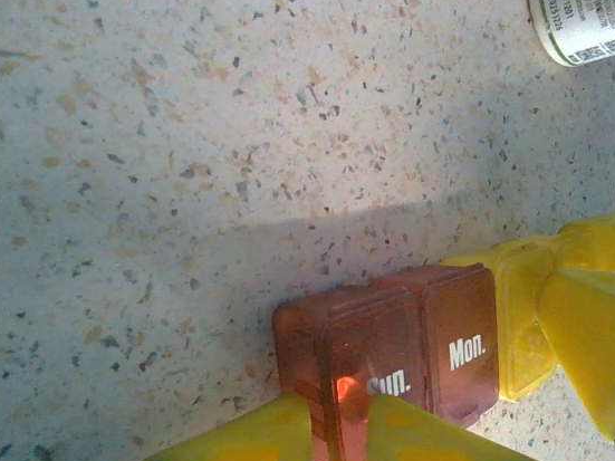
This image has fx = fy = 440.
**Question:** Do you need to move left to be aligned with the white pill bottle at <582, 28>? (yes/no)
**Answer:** no

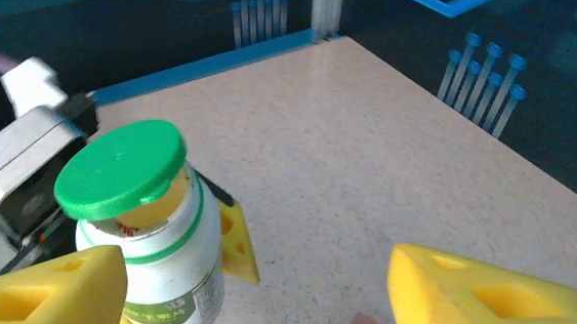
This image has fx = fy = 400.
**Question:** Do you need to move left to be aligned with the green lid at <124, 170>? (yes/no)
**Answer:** yes

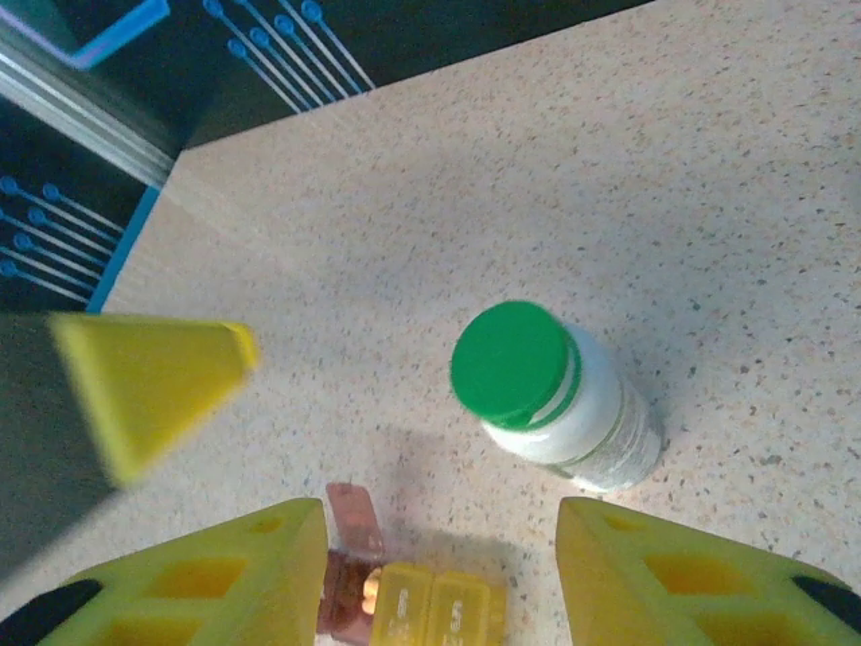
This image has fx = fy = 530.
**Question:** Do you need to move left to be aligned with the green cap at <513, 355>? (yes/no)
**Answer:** no

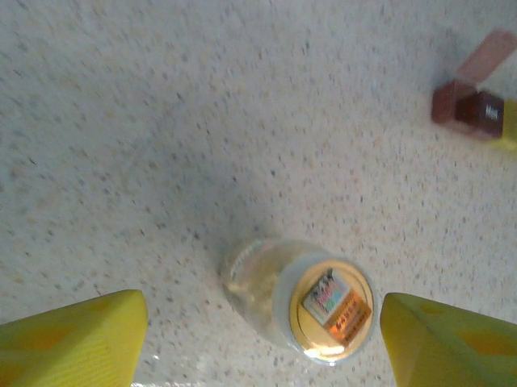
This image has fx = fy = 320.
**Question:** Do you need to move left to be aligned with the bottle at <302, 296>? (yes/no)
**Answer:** no

